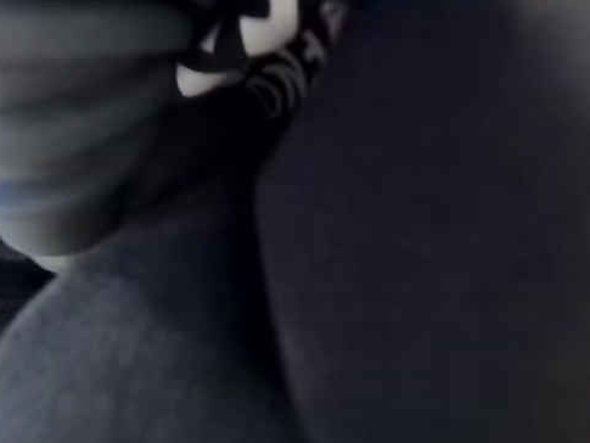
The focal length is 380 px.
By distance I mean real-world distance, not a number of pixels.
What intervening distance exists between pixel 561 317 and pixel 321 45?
54 mm

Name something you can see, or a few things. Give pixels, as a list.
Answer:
- dark cloth (433, 274)

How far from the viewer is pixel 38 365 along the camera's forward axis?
0.055 meters

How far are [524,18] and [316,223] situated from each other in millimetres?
36

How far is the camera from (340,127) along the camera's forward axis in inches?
2.40

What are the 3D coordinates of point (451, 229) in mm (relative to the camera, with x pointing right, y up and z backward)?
(20, -1, -52)

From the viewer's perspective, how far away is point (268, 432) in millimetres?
46

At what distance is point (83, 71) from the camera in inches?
1.97

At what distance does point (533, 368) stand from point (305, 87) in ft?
0.184

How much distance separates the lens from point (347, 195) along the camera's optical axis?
2.26 inches

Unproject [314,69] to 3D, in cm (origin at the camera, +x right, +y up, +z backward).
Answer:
(0.3, 2.7, -7.2)

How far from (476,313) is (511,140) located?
22 millimetres

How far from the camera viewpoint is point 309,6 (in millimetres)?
68

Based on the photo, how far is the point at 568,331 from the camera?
4.9 cm

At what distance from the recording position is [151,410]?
0.047 m
